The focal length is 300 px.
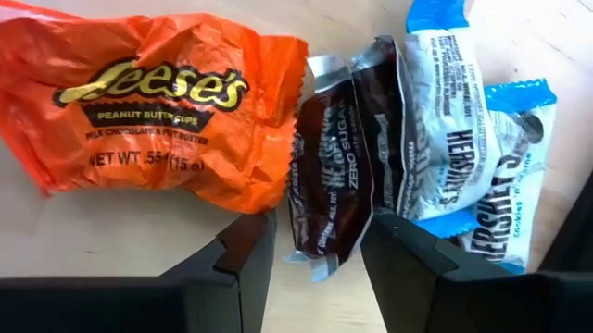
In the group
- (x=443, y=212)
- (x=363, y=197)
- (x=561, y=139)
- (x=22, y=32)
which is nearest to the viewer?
(x=22, y=32)

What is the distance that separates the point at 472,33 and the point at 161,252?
140 millimetres

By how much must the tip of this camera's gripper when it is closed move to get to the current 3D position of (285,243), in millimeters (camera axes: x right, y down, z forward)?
(-14, 12, 5)

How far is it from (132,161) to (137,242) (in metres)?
0.036

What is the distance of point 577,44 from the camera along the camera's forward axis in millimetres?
132

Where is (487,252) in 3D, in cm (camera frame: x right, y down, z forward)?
(8.2, 3.7, 12.6)

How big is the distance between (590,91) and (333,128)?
14.1 centimetres

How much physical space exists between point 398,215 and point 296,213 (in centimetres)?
3.3

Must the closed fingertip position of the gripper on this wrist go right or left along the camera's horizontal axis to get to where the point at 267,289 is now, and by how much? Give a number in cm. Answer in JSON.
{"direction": "left", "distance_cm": 1.8}

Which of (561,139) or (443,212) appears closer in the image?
(443,212)

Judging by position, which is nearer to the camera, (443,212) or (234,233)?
(234,233)

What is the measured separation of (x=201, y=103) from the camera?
0.078m

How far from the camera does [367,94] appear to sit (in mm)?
87

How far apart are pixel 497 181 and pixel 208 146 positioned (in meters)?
0.109

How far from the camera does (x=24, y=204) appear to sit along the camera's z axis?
0.282ft

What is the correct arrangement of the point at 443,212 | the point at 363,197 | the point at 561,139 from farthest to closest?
1. the point at 561,139
2. the point at 443,212
3. the point at 363,197

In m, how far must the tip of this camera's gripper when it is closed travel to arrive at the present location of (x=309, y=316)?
0.049

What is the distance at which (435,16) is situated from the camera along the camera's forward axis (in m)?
0.098

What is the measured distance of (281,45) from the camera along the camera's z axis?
87mm

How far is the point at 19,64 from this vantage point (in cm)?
6.8

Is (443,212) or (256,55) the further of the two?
(443,212)

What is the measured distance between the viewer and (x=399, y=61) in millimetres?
82

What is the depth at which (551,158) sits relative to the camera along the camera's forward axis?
0.478ft

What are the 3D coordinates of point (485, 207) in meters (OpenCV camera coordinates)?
(0.077, 0.017, 0.120)

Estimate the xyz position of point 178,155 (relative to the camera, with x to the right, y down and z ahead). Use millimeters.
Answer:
(-30, -2, 78)

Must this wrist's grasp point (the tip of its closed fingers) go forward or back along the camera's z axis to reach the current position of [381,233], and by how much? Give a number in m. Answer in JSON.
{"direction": "back", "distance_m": 0.027}

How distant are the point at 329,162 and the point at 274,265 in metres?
0.049
